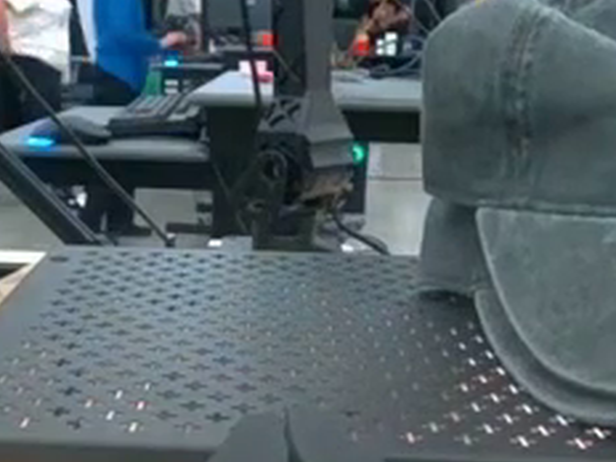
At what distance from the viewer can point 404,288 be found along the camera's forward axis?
1.277ft

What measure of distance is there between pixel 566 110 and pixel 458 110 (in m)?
0.040

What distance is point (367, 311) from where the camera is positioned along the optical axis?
1.163 ft

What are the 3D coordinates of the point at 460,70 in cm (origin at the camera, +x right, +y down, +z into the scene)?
(5.6, -5.9, 33.6)

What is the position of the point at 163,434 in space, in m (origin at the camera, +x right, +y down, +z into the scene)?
(-0.042, 0.058, 0.241)

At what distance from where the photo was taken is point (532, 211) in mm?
319

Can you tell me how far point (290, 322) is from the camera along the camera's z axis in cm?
33.6

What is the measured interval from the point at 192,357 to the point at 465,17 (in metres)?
0.165

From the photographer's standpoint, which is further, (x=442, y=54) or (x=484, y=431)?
(x=442, y=54)

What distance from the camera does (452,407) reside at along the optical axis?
27.1 centimetres

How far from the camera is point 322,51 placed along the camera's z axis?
2.391 feet

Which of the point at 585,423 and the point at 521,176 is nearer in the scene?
the point at 585,423

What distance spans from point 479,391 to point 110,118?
1.166 metres

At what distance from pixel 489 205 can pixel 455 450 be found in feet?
0.381

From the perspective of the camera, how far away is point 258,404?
264 mm

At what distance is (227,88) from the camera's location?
1283 mm

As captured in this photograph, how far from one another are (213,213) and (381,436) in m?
0.984

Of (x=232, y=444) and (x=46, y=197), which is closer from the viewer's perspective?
(x=232, y=444)

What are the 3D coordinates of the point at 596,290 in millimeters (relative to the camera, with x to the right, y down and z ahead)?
(87, 19, 274)

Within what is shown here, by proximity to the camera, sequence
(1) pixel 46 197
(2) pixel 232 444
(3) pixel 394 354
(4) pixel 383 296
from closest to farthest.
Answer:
1. (2) pixel 232 444
2. (3) pixel 394 354
3. (4) pixel 383 296
4. (1) pixel 46 197

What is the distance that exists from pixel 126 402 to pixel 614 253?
0.160 metres

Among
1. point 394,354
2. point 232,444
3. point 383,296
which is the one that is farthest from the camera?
point 383,296

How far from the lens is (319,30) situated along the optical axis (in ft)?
2.375
